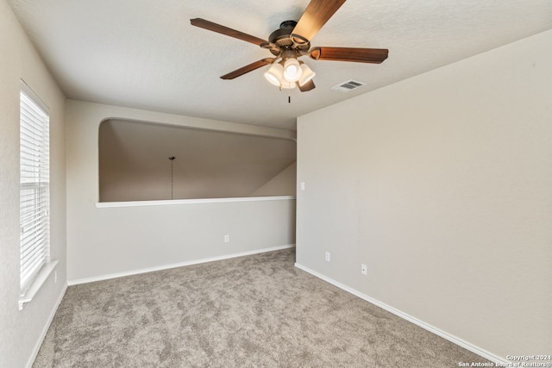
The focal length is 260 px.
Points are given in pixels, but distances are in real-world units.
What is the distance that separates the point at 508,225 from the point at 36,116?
3791 mm

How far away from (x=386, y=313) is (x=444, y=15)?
253 cm

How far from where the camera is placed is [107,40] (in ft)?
5.85

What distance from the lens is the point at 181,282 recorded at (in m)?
3.27

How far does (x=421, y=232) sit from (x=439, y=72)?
1.42 m

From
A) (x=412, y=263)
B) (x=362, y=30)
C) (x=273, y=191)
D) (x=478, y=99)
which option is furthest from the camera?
(x=273, y=191)

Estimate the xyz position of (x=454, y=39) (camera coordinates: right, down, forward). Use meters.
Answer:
(1.24, -1.01, 1.77)

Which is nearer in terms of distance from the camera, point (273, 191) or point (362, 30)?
point (362, 30)

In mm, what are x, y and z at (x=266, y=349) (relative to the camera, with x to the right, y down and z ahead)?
(-78, 1309, 2016)

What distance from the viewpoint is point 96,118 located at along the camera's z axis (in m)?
3.29

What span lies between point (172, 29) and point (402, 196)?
2.39 m

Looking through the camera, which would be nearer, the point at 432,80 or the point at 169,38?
the point at 169,38

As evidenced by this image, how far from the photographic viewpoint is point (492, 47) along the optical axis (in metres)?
1.88

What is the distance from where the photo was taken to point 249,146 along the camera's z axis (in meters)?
5.35

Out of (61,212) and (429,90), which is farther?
(61,212)

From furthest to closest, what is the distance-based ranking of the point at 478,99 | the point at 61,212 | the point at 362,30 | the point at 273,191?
the point at 273,191 > the point at 61,212 > the point at 478,99 > the point at 362,30

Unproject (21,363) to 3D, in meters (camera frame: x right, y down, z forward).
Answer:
(-1.66, 1.17, 1.66)

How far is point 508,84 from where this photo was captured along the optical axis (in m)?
1.84

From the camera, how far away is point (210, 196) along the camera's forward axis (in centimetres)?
658

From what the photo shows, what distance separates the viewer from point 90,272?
129 inches

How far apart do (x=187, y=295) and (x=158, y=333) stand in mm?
711

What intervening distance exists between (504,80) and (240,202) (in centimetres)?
358

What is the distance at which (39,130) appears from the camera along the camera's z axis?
7.25 feet
